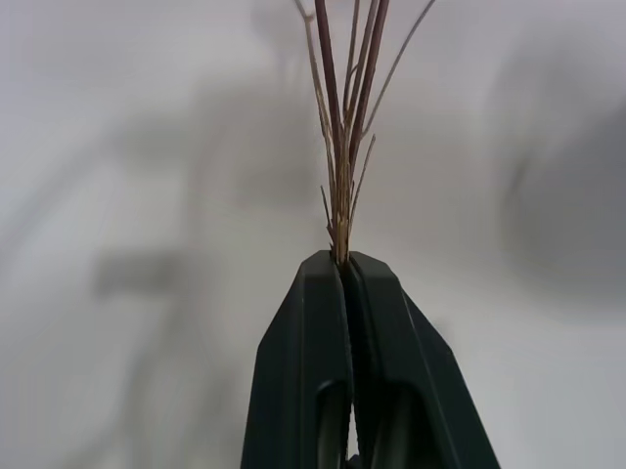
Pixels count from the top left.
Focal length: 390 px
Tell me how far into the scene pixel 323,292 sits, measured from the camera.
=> 7.2 centimetres
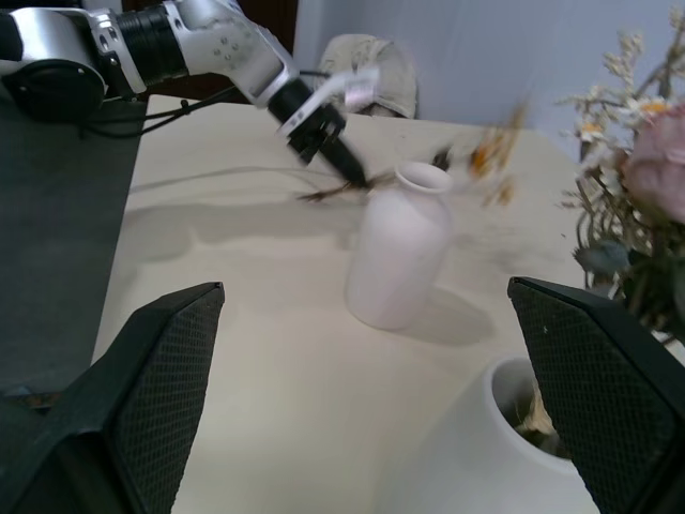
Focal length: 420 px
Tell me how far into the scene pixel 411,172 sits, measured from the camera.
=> 32.4 centimetres
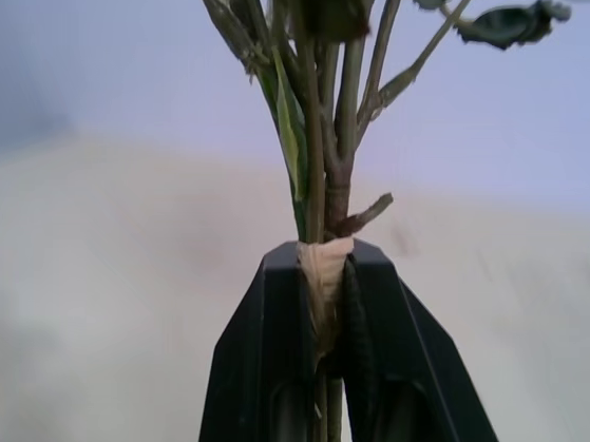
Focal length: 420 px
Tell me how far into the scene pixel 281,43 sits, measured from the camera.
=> 7.9 centimetres
